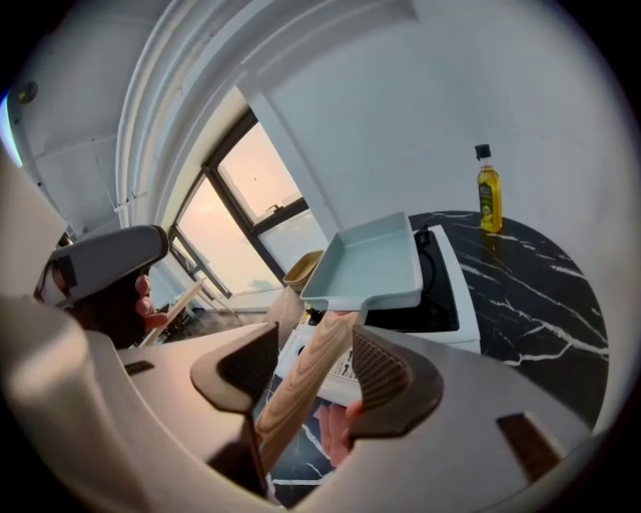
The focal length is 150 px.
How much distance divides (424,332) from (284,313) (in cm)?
39.2

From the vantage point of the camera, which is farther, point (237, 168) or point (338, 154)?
point (237, 168)

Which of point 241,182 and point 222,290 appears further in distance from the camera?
point 222,290

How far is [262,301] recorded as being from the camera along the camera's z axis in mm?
2108

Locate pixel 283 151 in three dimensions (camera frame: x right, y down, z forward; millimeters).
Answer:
(-198, -575, 755)

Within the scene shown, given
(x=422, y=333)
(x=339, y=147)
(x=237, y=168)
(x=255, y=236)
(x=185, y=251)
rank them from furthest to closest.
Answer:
(x=185, y=251) > (x=255, y=236) > (x=237, y=168) > (x=339, y=147) > (x=422, y=333)

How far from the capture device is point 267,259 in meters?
1.73

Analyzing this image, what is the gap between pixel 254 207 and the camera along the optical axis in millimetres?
1437

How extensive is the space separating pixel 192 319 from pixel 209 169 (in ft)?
12.58

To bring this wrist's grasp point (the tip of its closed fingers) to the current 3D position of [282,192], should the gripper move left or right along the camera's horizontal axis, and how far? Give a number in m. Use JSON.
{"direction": "left", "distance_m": 0.308}

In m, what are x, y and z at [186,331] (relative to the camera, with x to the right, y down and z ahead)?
(-3.227, 1.900, 2.768)

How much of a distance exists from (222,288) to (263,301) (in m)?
1.25

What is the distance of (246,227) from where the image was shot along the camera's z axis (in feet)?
5.02

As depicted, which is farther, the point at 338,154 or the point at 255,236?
the point at 255,236

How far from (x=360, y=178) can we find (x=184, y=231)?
9.491 ft

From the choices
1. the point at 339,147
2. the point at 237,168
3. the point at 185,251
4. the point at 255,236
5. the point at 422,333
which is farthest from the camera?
the point at 185,251

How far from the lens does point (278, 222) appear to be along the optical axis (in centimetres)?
141.3

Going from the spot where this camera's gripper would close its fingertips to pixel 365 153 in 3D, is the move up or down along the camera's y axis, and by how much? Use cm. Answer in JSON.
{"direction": "up", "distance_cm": 55.8}

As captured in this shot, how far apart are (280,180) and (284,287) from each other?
4.263ft

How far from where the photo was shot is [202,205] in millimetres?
1624

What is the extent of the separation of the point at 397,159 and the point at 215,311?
375.9cm

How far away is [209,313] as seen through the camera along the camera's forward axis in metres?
2.85

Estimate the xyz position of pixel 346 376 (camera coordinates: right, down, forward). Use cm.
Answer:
(3.1, 14.0, 14.4)

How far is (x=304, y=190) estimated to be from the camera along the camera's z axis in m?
0.86

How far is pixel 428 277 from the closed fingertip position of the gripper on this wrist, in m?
0.19

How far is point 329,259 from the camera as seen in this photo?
29.3cm

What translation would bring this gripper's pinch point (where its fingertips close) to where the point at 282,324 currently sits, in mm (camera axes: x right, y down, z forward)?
(-97, 150, 301)
